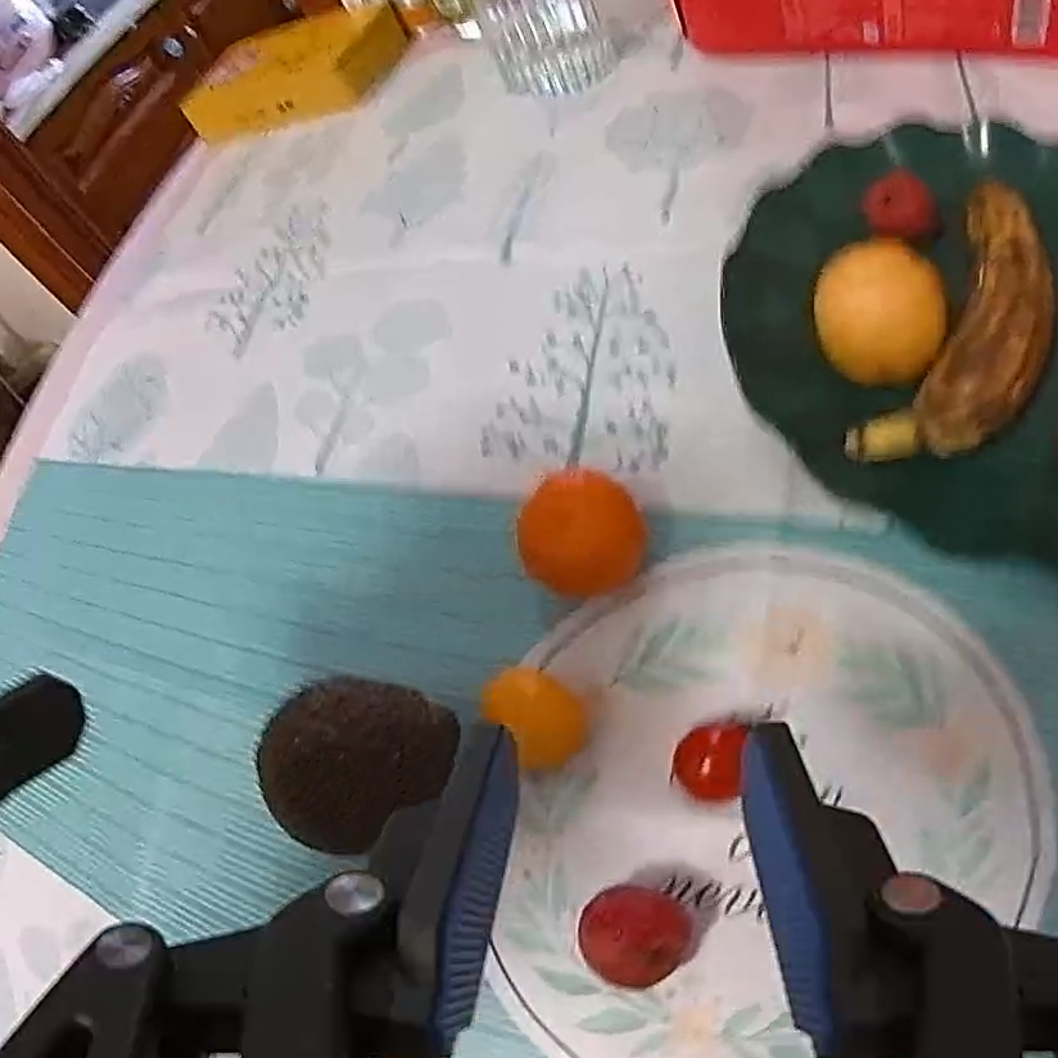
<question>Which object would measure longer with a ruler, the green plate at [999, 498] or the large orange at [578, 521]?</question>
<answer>the green plate</answer>
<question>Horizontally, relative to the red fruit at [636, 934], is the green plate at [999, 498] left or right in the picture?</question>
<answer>right</answer>
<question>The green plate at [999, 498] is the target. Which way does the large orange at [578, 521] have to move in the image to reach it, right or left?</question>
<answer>right</answer>
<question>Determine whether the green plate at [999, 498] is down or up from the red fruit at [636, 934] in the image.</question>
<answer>up</answer>
